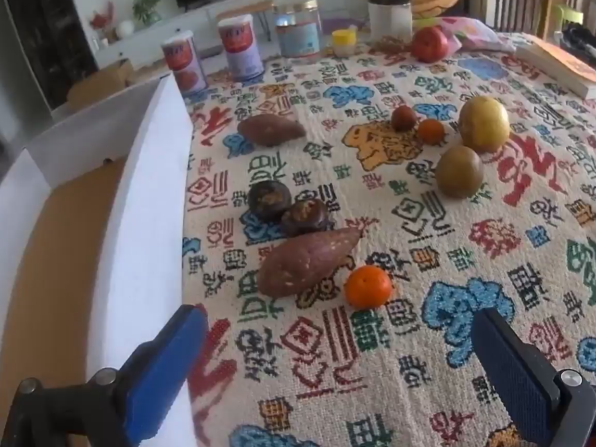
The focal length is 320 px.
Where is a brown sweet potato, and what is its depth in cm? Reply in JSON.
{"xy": [304, 260], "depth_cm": 22.9}
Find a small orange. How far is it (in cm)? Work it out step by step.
Position in the image: (367, 289)
Endpoints: (345, 295), (390, 279)
Apparent span = sqrt((390 - 345)^2 + (295 - 279)^2) = 48 px
True span: about 3.5 cm
Distance from the camera = focal length * true span / apparent span = 320 * 3.5 / 48 = 23.3 cm
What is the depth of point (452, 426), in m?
0.167
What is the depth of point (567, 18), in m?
1.348
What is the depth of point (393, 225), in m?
0.284
